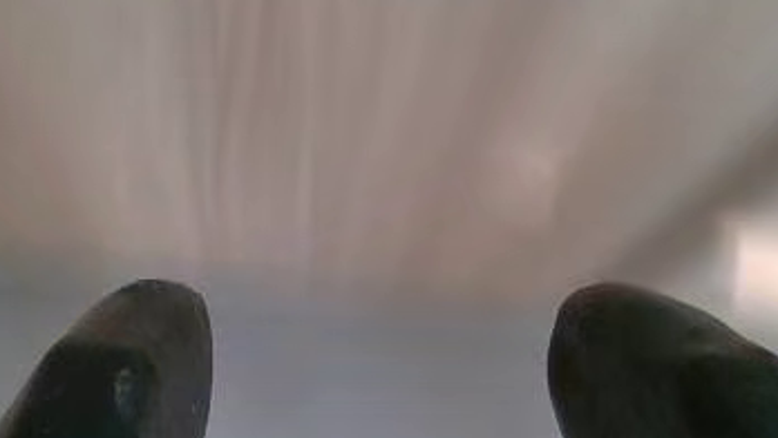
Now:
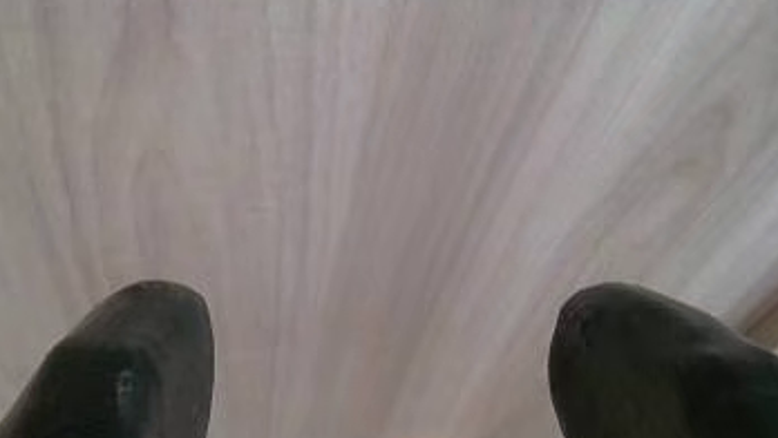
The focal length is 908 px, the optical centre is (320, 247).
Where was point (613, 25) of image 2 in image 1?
out of view
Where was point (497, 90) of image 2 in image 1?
out of view
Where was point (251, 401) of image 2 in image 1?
[354, 71]
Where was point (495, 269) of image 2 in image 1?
out of view
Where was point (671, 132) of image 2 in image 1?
out of view
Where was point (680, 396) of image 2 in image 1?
on the gripper
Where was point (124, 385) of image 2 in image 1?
on the gripper
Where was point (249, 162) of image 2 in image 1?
out of view
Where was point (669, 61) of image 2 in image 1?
out of view
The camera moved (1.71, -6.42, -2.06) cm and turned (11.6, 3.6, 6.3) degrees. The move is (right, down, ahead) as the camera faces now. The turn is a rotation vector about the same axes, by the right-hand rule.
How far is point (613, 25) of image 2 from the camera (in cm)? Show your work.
In image 1: out of view, so can't triangulate
Estimated depth ~ 20.7 cm
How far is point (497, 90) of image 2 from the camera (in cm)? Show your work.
In image 1: out of view, so can't triangulate
Estimated depth ~ 22.6 cm
